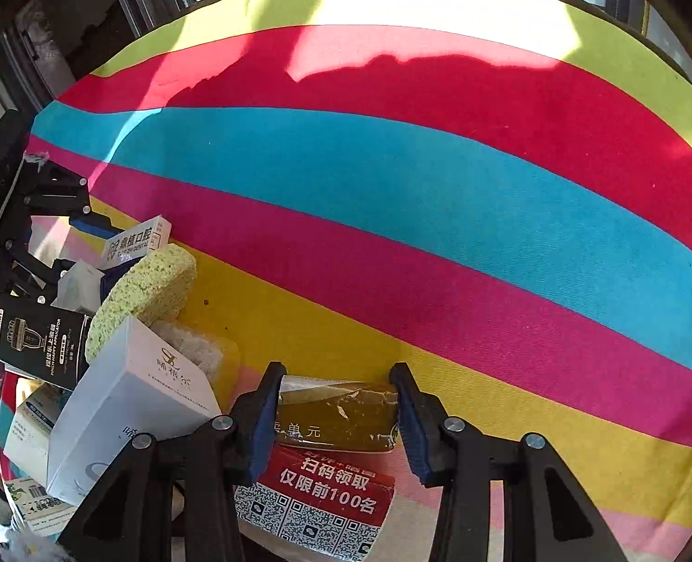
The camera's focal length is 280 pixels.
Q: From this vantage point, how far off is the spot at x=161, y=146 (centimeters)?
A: 19.4
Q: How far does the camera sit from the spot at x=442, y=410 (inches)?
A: 3.2
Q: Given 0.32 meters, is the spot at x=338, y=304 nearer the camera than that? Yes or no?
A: Yes.
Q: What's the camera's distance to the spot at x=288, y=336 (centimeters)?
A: 13.3
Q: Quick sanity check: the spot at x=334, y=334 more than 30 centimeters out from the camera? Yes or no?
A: No.
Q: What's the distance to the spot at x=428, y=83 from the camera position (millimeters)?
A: 137
